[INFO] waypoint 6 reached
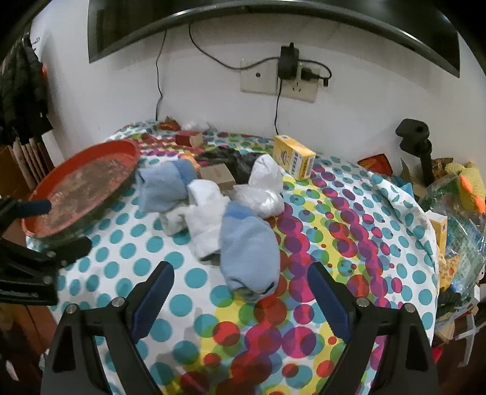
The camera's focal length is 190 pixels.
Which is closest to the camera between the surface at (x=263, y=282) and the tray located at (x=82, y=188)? The surface at (x=263, y=282)
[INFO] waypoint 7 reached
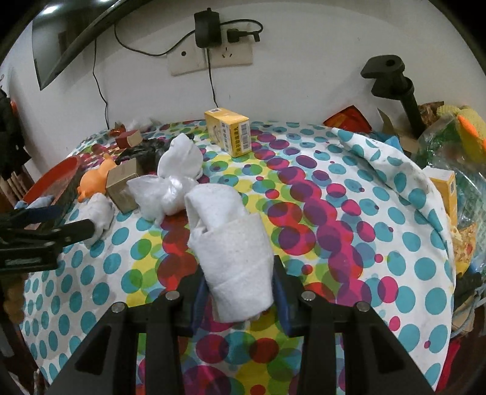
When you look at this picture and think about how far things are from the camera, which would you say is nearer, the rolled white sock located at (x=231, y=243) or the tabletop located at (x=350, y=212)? The rolled white sock
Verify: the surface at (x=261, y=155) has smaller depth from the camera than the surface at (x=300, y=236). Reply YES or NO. NO
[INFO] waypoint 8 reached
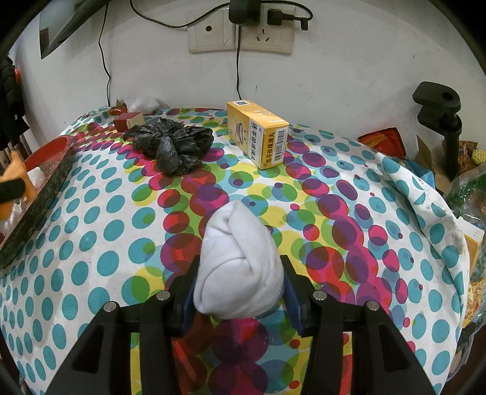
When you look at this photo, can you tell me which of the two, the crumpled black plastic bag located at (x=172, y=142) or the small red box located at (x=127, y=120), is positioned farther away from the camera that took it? The small red box
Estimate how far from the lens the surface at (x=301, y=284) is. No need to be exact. 79 mm
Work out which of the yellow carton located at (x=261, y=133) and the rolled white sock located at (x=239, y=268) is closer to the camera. The rolled white sock
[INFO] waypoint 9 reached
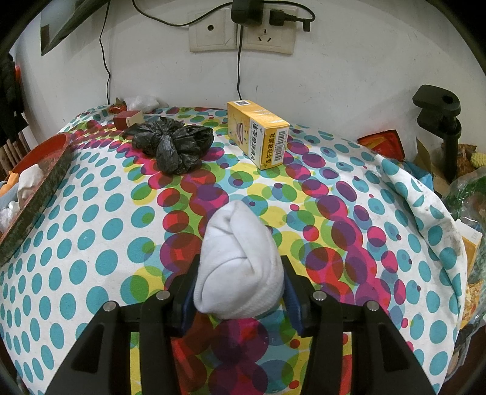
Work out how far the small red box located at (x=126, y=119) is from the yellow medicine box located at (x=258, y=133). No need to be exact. 240 mm
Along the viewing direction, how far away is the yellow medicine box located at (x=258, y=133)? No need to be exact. 169 mm
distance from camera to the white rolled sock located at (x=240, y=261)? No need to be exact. 78 mm
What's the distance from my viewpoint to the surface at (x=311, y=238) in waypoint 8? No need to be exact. 140 mm
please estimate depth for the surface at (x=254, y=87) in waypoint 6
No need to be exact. 351 mm
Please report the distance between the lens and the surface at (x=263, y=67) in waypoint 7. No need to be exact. 255 mm
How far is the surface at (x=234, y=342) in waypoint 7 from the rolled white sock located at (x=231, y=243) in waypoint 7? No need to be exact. 70 mm
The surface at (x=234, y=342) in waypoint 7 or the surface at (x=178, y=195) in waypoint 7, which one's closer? The surface at (x=234, y=342) in waypoint 7
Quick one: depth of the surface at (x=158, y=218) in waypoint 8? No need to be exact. 155 mm
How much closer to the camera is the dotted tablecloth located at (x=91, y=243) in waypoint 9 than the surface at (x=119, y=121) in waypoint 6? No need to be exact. 445 mm
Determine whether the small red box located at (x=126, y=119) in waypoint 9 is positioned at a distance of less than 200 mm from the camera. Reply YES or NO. NO
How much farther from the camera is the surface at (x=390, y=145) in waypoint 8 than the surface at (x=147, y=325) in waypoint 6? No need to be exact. 151 mm
